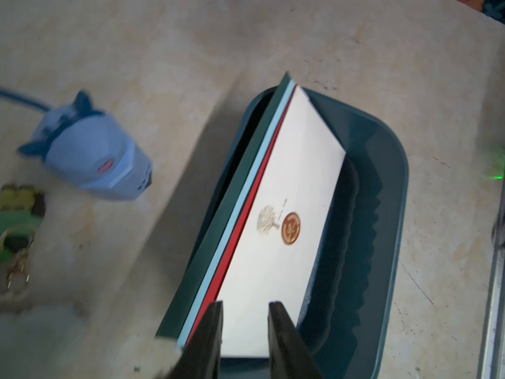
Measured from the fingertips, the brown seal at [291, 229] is 11.0 centimetres away.
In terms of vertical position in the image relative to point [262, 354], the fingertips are further up.
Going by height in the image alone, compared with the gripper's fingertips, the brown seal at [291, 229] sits higher.
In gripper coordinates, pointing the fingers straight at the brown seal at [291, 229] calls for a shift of 3.9 centimetres to the right and 3.0 centimetres down.
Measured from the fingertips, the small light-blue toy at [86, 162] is 14.8 centimetres away.
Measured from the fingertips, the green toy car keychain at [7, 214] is 24.9 centimetres away.
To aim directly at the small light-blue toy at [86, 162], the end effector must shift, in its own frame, up.
